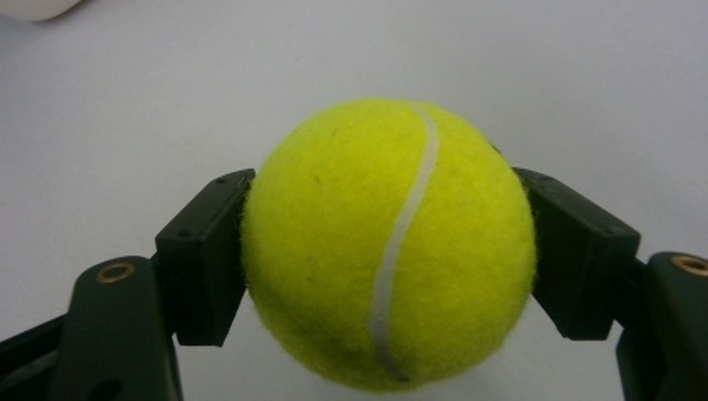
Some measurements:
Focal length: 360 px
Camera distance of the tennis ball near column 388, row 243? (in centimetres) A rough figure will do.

7 centimetres.

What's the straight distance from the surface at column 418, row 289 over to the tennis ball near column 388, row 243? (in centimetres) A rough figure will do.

1 centimetre.

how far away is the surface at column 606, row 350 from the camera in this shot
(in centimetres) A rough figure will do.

15 centimetres.

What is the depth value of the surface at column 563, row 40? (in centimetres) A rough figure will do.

20 centimetres.

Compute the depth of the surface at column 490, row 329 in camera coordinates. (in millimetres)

70 millimetres.

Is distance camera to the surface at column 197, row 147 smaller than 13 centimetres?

No.

